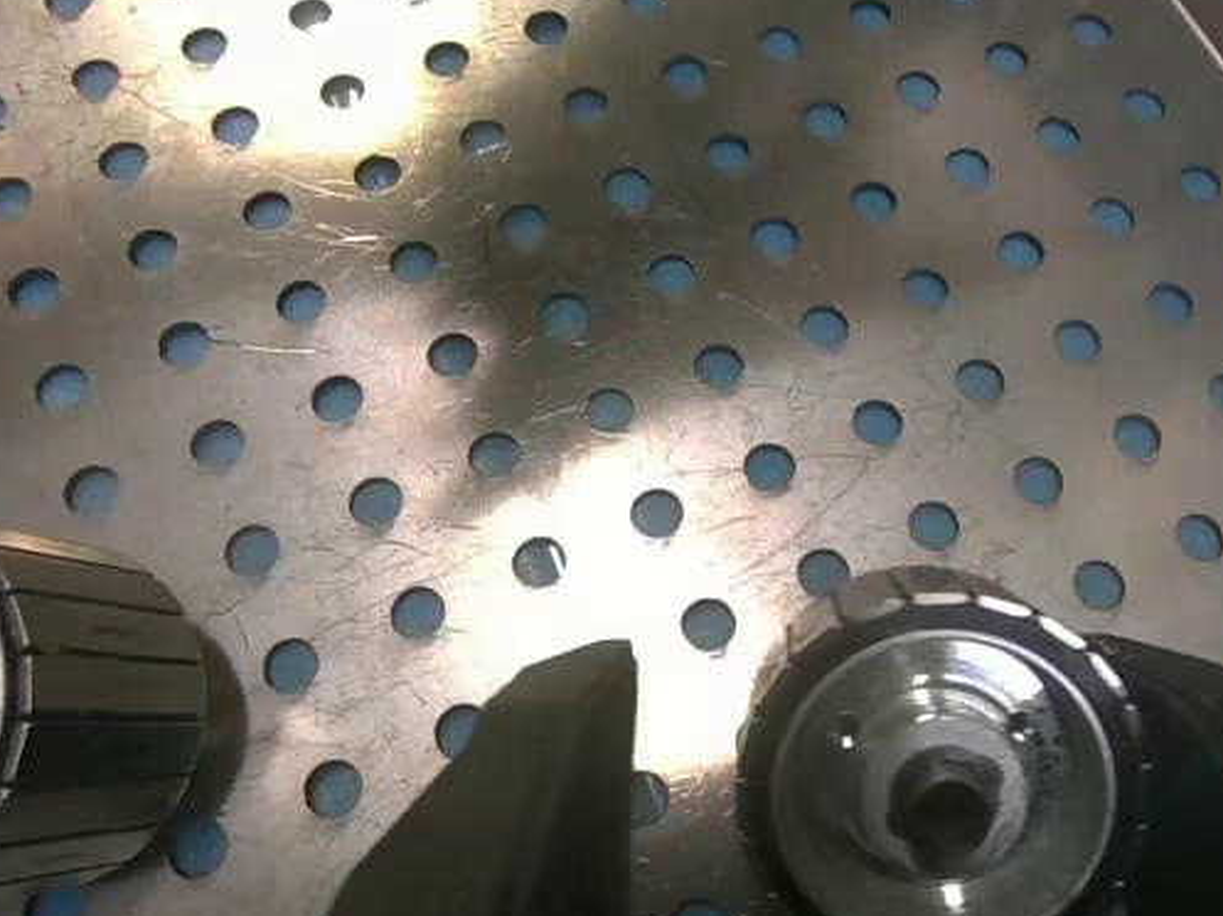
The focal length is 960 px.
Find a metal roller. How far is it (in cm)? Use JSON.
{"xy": [84, 685], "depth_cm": 9.4}
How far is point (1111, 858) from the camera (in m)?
0.09
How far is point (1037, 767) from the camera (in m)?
0.09
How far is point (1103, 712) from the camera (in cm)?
8.6
